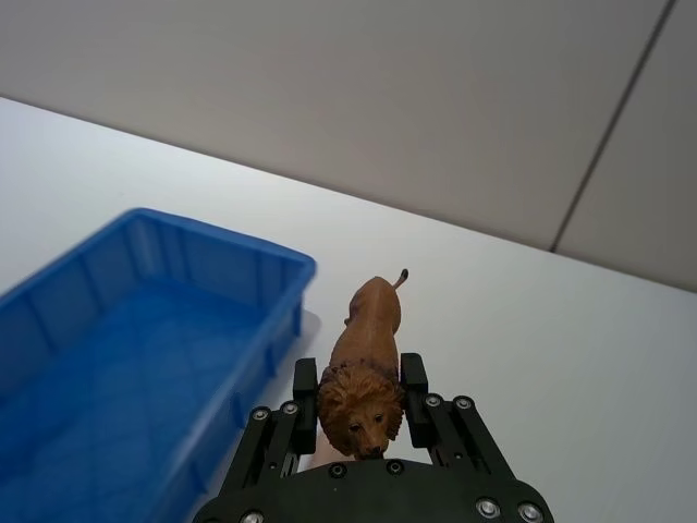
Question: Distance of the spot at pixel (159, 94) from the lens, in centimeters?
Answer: 61.6cm

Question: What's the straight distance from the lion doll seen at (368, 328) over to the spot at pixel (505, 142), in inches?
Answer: 14.8in

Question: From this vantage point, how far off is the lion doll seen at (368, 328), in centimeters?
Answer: 17.1cm

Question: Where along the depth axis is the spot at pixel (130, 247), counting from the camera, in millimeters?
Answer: 382mm

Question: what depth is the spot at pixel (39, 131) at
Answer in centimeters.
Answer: 64.2cm

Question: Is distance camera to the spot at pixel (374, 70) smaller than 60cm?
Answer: yes

